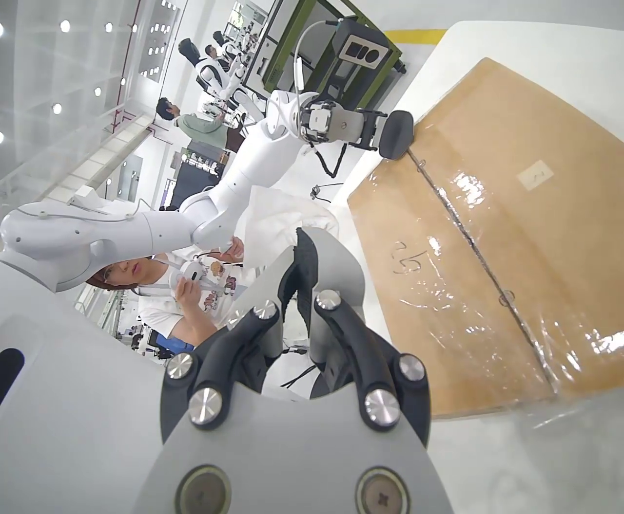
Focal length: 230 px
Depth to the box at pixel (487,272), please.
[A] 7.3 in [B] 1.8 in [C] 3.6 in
[A]

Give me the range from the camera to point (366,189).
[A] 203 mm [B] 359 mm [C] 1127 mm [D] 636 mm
[B]

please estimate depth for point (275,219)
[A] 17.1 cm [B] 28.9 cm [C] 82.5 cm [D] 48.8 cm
[A]

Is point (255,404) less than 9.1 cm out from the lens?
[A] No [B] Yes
[B]

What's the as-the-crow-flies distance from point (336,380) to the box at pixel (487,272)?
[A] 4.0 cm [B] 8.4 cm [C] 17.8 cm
[C]

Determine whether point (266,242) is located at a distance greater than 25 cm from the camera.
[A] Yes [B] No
[B]

